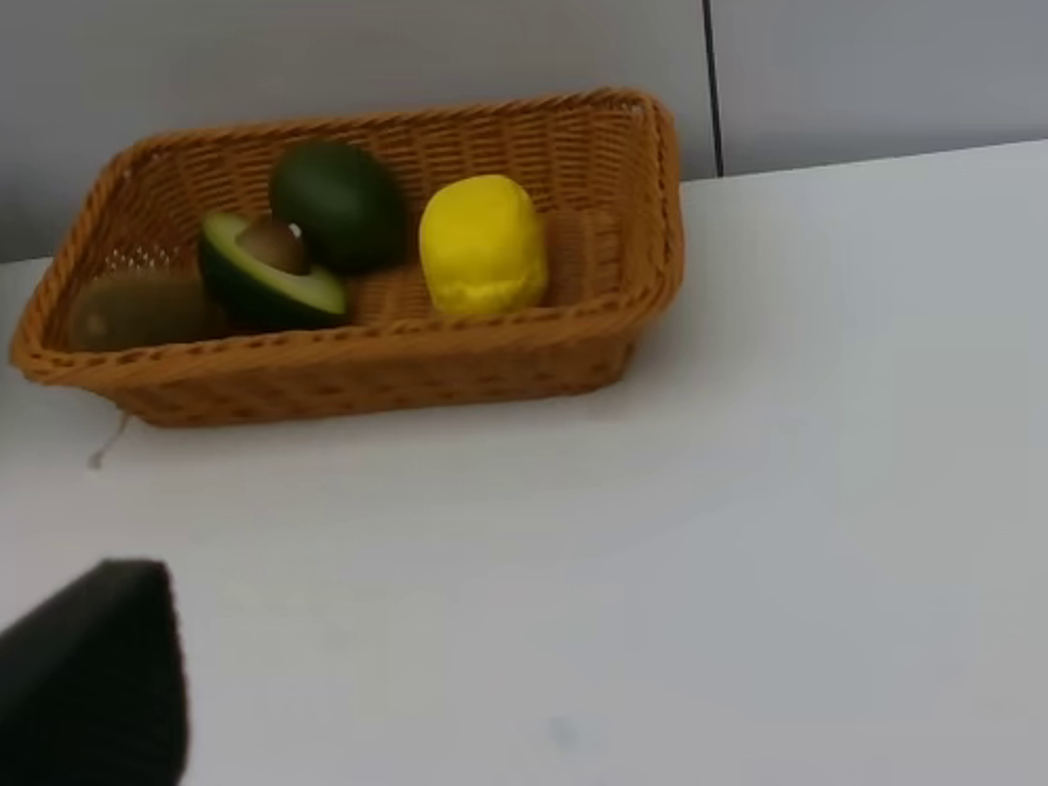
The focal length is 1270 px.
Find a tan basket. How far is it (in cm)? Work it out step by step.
Location: (374, 367)
Edge pixels: (30, 298), (683, 232)
Size in pixels = √((683 - 30)² + (298 - 232)²) = 656 px
Physical size ≈ 29.8 cm
Depth = focal length · physical size / size in pixels = 1270 · 29.8 / 656 = 57.7 cm
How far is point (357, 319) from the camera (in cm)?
63.4
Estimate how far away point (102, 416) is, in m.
0.609
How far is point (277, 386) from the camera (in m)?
0.558
